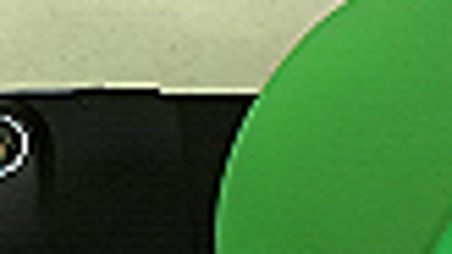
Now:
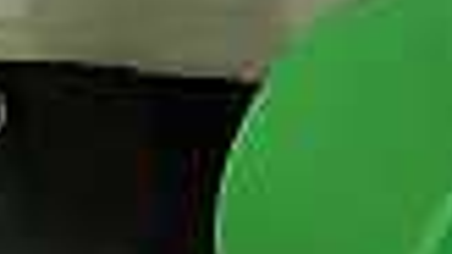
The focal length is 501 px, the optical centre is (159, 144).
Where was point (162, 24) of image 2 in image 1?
[194, 36]
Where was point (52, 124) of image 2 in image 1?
[75, 150]
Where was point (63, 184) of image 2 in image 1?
[89, 212]
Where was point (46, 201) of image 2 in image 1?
[72, 230]
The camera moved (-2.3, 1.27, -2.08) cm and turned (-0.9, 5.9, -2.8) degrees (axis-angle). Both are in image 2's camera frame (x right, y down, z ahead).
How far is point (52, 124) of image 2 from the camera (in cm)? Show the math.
In image 1: (75, 150)
Lens distortion: small
Without the rotation = (75, 150) rotated by (0.9, -5.9, 2.8) degrees = (21, 137)
Disparity in x = 21 − 52 = -31 px
Pixels from centre = 21 − 159 = -138 px
Depth = (focal length × move right − pixels from centre × move ahead) / disparity = (501 × (-2.3) − (-138) × (-2.08)) / (-31) = (-1152.3 − 287.04) / (-31) = -1439.34 / (-31) = 46.4 cm
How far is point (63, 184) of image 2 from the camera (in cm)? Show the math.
In image 1: (89, 212)
Lens distortion: small
Without the rotation = (89, 212) rotated by (0.9, -5.9, 2.8) degrees = (33, 200)
Disparity in x = 33 − 63 = -30 px
Pixels from centre = 33 − 159 = -126 px
Depth = (focal length × move right − pixels from centre × move ahead) / disparity = (501 × (-2.3) − (-126) × (-2.08)) / (-30) = (-1152.3 − 262.08) / (-30) = -1414.38 / (-30) = 47.1 cm
